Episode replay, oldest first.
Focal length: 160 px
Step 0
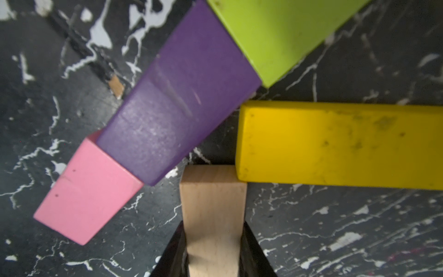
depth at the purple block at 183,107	5.5 centimeters
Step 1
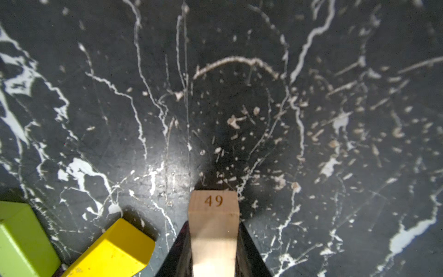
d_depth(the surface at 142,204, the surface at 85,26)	3.2 centimeters
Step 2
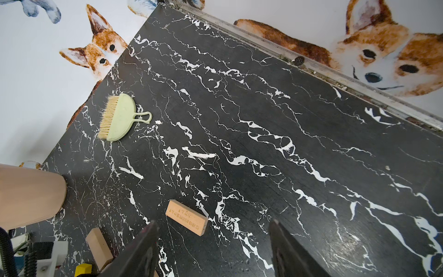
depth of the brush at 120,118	38.8 centimeters
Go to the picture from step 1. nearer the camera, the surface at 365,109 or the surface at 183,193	The surface at 365,109
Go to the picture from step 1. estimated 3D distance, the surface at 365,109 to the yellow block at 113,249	14.2 centimeters
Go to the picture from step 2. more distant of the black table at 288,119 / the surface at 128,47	The surface at 128,47
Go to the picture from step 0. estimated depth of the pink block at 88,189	7.0 centimeters
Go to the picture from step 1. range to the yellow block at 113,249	8.7 centimeters
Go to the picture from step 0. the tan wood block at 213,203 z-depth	7.1 centimeters
